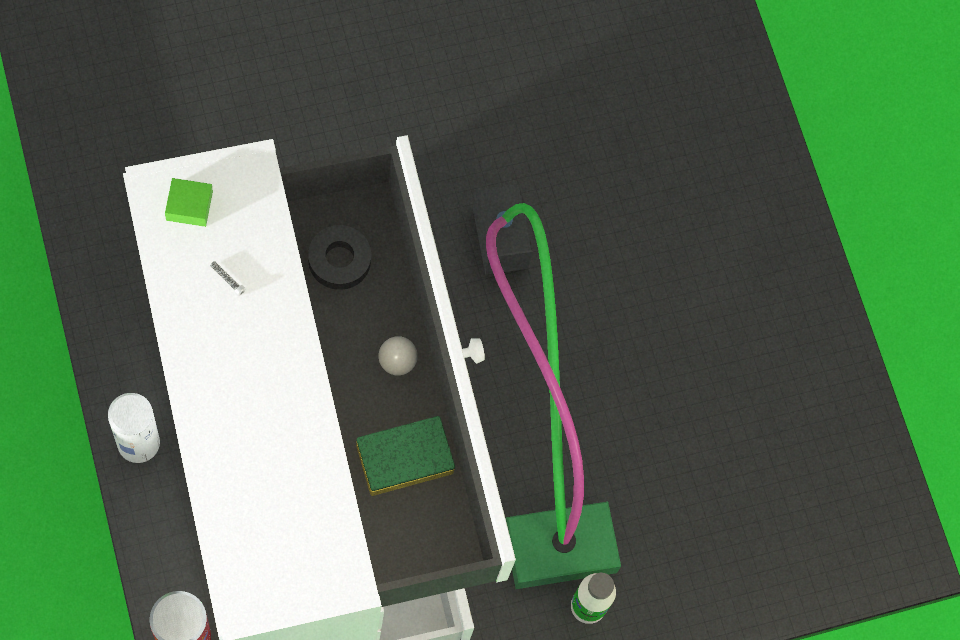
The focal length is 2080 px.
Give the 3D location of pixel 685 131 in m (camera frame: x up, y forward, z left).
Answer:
(0.255, 2.815, -0.278)

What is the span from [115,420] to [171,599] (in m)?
0.226

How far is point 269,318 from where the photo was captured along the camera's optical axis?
2180mm

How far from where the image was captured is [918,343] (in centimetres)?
342.5

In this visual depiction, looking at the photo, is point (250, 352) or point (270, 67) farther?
point (270, 67)

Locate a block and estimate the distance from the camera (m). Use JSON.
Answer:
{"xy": [188, 202], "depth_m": 2.193}

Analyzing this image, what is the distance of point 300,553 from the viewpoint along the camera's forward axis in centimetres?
210.0

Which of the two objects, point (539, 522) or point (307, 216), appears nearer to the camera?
point (307, 216)

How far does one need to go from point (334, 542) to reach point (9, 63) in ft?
3.275

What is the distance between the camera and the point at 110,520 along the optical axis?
2579 mm

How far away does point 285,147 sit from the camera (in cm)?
276.3

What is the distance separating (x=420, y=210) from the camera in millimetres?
2249

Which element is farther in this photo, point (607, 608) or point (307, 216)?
point (607, 608)

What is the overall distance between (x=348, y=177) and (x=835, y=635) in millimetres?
1336

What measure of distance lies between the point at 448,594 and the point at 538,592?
0.504ft

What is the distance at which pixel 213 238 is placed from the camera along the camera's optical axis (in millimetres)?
2205

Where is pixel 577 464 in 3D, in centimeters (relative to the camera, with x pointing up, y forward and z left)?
(-17.1, 246.4, -11.6)

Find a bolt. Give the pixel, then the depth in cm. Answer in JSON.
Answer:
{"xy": [228, 279], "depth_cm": 218.1}

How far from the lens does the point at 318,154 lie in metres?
2.763
